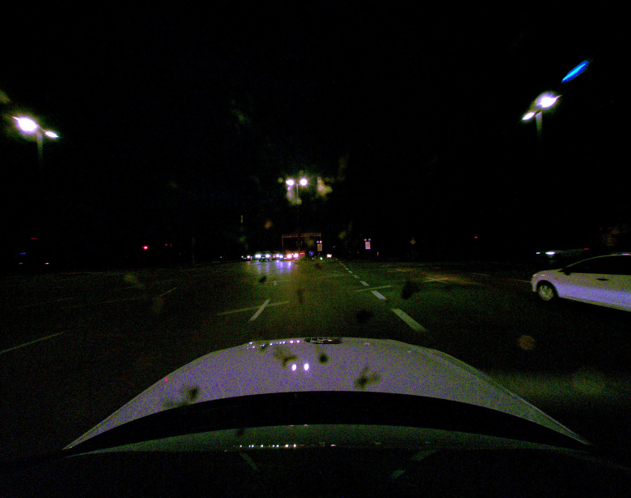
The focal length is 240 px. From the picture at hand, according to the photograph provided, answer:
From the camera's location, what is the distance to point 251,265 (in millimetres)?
26254

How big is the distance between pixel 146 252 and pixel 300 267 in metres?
36.8

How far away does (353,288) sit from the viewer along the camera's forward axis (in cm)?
958

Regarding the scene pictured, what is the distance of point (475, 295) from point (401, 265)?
50.1 feet

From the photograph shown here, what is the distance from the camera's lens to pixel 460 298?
721cm

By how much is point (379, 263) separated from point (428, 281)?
1476 cm

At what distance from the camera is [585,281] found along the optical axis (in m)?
5.61

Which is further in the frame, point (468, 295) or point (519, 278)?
point (519, 278)

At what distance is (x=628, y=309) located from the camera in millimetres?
4824

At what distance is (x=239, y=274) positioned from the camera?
1665 cm

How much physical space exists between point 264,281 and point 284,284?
62.3 inches

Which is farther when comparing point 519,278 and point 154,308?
point 519,278

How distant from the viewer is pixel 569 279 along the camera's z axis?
5945 mm

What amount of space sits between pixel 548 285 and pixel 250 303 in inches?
330

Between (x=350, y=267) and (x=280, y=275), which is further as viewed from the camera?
(x=350, y=267)

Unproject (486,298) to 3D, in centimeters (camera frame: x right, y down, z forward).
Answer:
(502, 152, 711)

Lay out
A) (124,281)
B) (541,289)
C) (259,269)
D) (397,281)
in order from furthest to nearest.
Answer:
(259,269), (124,281), (397,281), (541,289)

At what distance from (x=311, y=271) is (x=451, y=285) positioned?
965cm

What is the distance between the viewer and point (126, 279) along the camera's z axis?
14418 mm

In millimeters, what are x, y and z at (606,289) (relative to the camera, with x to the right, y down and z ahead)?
(6295, 907, 5195)

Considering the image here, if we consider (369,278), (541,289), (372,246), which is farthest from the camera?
(372,246)

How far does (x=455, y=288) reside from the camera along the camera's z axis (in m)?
9.10

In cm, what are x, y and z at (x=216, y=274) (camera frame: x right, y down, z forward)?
(-750, 190, 1712)
